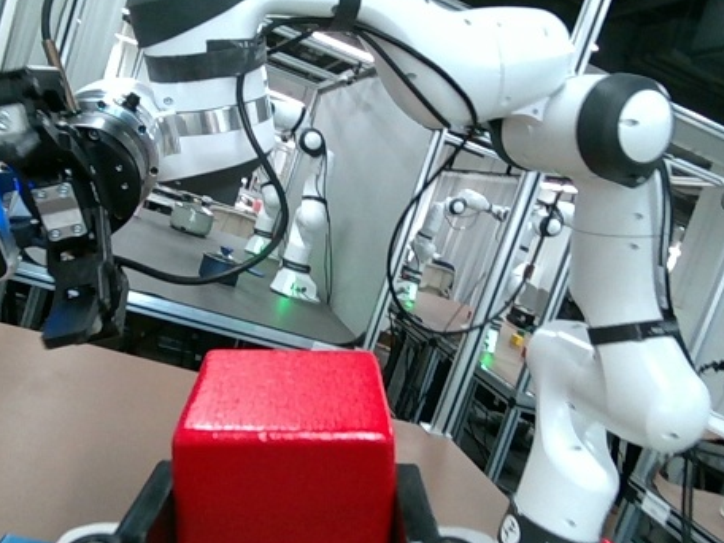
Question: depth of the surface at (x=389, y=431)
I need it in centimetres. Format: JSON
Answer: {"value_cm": 13.5}

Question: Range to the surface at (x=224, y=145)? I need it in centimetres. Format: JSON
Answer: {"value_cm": 49.8}

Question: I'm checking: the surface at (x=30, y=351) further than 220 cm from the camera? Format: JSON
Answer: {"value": false}

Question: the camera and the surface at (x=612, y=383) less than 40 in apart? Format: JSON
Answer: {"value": true}

